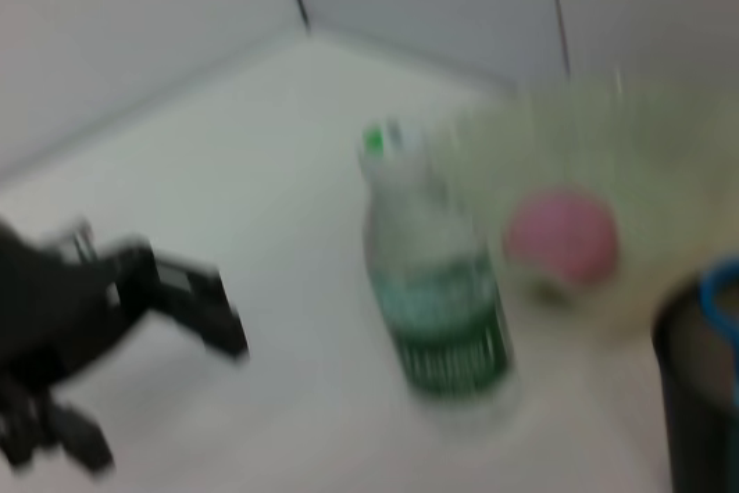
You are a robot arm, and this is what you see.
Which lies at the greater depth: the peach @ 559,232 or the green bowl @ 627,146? the green bowl
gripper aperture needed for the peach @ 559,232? 6.3 centimetres
